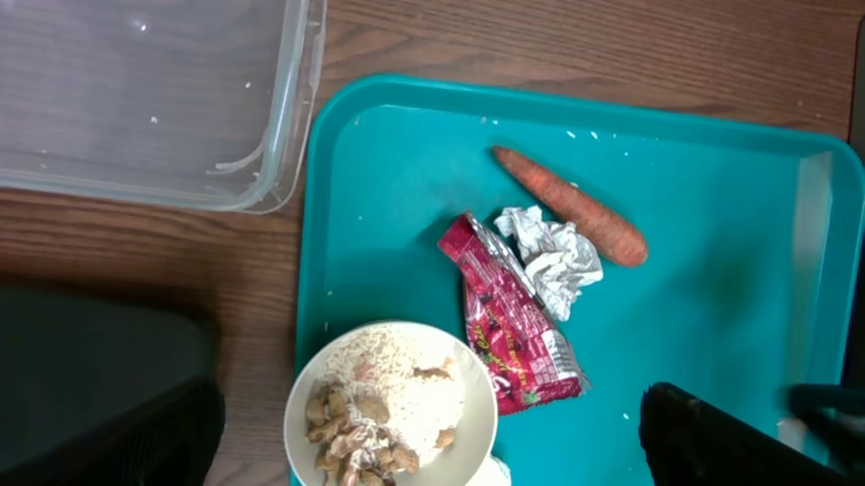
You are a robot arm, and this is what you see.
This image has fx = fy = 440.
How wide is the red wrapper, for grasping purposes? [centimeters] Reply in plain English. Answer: From the image, the width of the red wrapper is estimated at 4.8 cm.
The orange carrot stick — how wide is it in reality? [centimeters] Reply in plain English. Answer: The real-world width of the orange carrot stick is close to 2.0 cm.
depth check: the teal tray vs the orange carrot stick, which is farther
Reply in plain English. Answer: Measured from the camera, the farther of the teal tray and the orange carrot stick is the teal tray.
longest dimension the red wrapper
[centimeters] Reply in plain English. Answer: The real-world length of the red wrapper comes to approximately 12.8 cm.
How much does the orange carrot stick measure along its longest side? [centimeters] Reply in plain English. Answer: The physical length of the orange carrot stick comes to roughly 12.2 cm.
